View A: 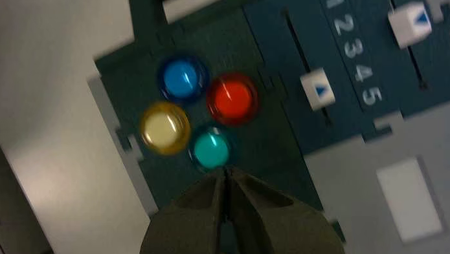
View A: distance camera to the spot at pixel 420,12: 14.7 cm
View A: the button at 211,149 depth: 16.7 cm
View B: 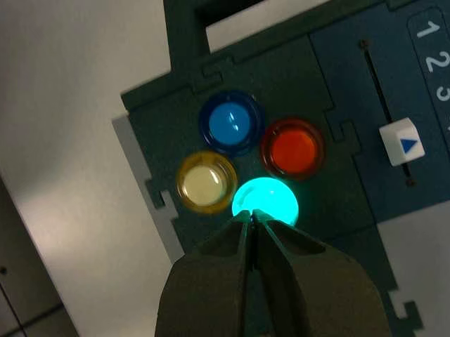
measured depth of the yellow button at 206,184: 15.0 cm
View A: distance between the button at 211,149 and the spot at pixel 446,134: 13.8 cm
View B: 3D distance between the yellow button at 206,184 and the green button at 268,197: 3.2 cm
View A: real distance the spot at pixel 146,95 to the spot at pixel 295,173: 10.6 cm
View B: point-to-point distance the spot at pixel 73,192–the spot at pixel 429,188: 26.6 cm
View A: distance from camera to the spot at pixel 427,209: 17.4 cm
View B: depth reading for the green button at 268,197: 14.1 cm
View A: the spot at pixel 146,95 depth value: 17.4 cm
